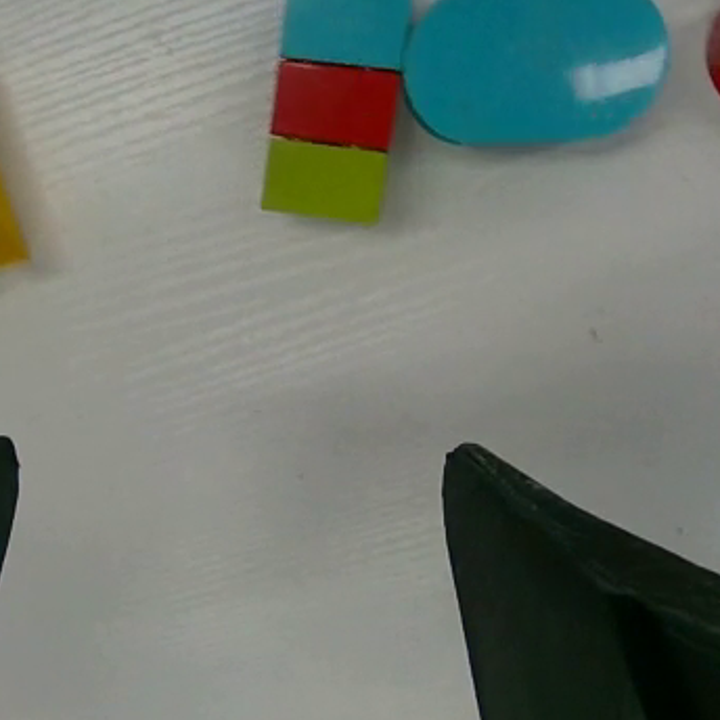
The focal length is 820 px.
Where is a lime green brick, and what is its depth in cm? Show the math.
Pixel: (333, 183)
Edges: (266, 173), (384, 190)
Size in pixels = sqrt((384 - 266)**2 + (190 - 173)**2) = 119 px
True size ~ 3.1 cm
Distance from the camera = focal length * true size / size in pixels = 820 * 3.1 / 119 = 21.4 cm
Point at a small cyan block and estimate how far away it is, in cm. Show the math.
Pixel: (338, 21)
Edges: (284, 10), (411, 22)
Size in pixels = sqrt((411 - 284)**2 + (22 - 10)**2) = 128 px
True size ~ 3.2 cm
Distance from the camera = focal length * true size / size in pixels = 820 * 3.2 / 128 = 20.5 cm
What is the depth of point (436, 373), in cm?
25.4
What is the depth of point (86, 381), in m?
0.274
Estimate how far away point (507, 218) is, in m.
0.240
